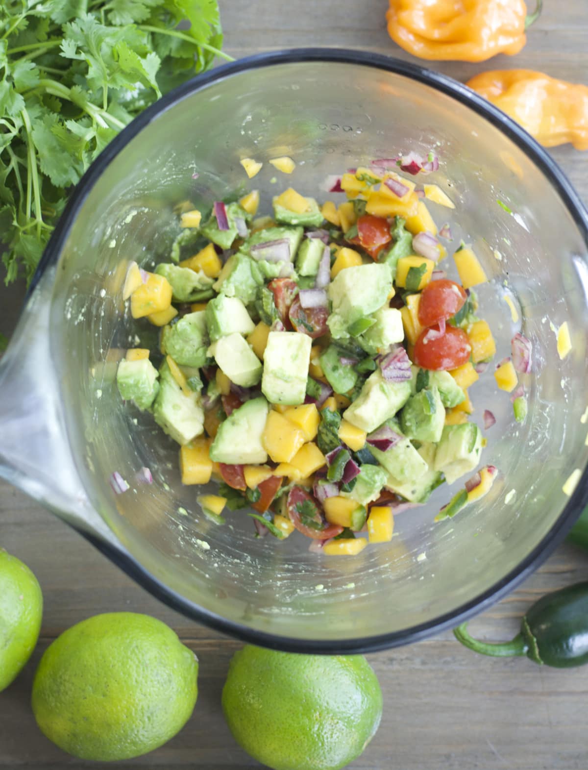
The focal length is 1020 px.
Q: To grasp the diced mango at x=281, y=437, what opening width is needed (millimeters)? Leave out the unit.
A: 15
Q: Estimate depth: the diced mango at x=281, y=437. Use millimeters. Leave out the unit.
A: 360
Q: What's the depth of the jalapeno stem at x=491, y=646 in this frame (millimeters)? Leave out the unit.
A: 408
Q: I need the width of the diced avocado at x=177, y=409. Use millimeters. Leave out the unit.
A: 18
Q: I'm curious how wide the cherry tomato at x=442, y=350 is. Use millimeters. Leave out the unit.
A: 20
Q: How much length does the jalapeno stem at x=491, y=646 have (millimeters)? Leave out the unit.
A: 29
